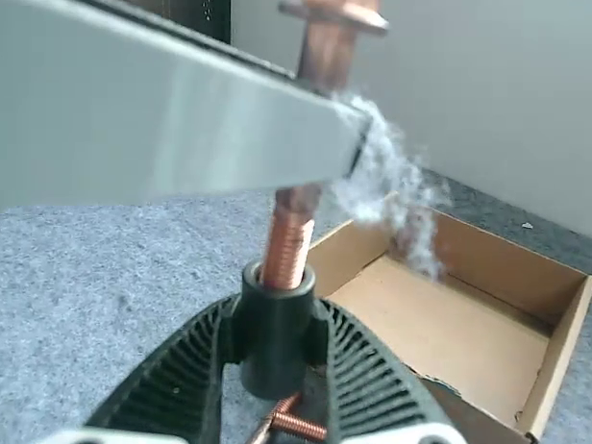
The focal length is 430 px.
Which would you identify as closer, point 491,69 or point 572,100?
point 572,100

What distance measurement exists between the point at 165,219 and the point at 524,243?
0.329 meters

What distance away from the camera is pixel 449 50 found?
45.8cm

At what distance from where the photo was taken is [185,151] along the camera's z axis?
0.199 ft

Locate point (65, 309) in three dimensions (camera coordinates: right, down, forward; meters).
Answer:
(-0.151, 0.058, 0.288)

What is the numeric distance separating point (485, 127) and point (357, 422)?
44.5 cm

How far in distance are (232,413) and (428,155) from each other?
38.9 cm

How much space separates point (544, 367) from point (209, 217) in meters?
0.282

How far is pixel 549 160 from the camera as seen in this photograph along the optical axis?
42.3 centimetres

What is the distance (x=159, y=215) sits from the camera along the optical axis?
394 millimetres

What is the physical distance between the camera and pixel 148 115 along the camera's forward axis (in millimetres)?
57

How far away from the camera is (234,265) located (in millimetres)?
340

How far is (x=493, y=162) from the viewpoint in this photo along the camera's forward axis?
464 millimetres

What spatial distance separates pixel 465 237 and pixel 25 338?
12.27 inches

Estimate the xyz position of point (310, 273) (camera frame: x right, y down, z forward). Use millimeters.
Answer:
(4, 14, 114)

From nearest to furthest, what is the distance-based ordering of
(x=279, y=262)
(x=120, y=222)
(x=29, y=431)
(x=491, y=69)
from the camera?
1. (x=279, y=262)
2. (x=29, y=431)
3. (x=120, y=222)
4. (x=491, y=69)

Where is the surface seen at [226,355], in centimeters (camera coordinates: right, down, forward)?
(-1.7, 3.3, 10.8)

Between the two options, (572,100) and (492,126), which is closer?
(572,100)

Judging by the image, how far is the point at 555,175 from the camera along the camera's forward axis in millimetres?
424

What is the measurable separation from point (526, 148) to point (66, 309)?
430 mm

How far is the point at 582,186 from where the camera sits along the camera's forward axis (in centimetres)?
40.9

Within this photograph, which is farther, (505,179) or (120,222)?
(505,179)

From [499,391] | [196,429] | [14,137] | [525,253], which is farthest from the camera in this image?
[525,253]
